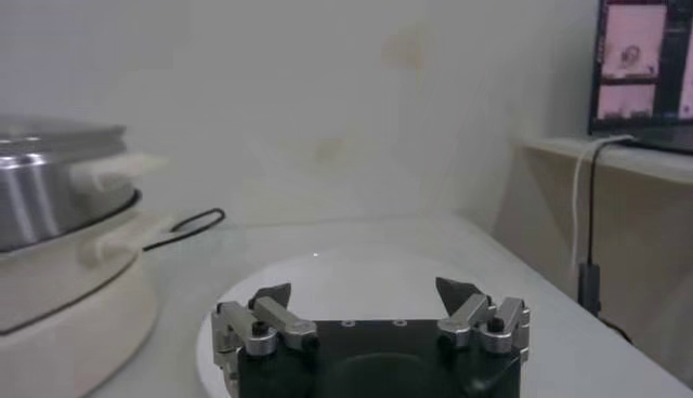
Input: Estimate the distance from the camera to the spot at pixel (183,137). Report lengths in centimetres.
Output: ~65.7 cm
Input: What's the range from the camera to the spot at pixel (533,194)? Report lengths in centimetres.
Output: ~77.0 cm
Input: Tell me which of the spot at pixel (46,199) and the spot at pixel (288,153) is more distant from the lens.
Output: the spot at pixel (288,153)
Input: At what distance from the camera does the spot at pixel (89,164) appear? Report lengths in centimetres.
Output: ~28.3 cm
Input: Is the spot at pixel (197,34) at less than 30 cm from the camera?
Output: nope
